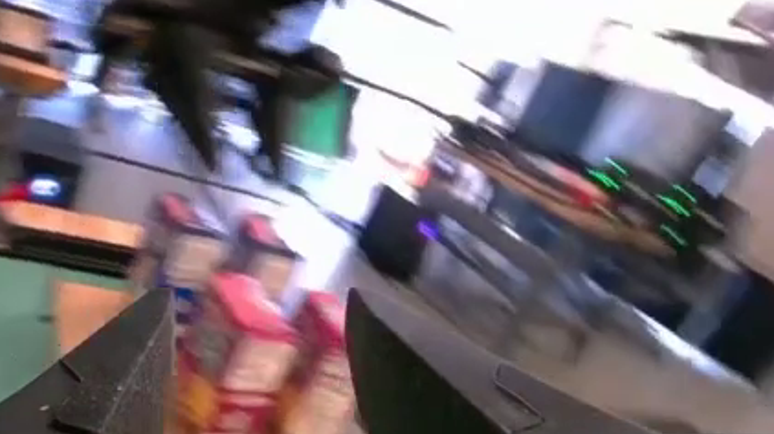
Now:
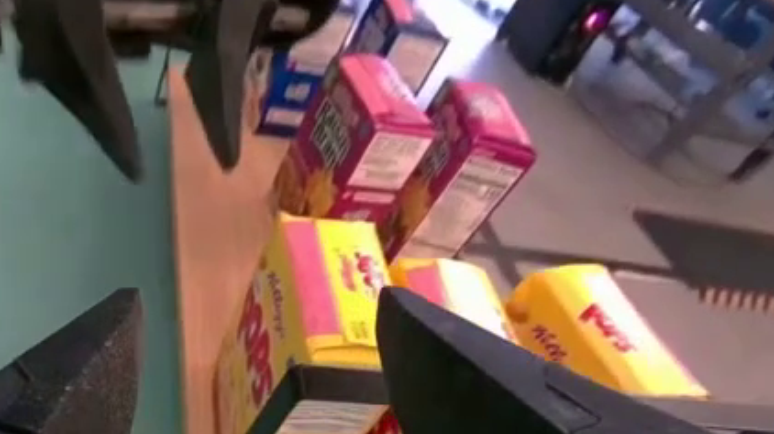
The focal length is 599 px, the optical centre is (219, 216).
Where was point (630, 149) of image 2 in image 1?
[479, 340]
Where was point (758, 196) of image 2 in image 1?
[590, 375]
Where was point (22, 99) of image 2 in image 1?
out of view
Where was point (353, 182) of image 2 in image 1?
[230, 386]
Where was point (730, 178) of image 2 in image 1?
[566, 361]
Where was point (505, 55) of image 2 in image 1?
[361, 262]
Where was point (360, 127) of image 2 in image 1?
[233, 336]
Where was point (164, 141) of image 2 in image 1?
[49, 358]
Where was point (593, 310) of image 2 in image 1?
out of view
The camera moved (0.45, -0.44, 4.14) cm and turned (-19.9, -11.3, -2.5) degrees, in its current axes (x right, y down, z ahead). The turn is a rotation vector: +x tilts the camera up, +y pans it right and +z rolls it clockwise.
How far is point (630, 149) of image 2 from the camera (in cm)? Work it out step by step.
Match in image 1: (479, 340)
Lens distortion: small
Without the rotation = (479, 340) rotated by (19.9, 11.3, 2.5) degrees = (628, 146)
Disparity in y = 146 - 149 = -3 px, too small to triangulate
Depth ≈ 285.0 cm
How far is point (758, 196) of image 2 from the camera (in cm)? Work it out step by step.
Match in image 1: (590, 375)
Lens distortion: too large to triangulate
Depth ≈ 287.2 cm
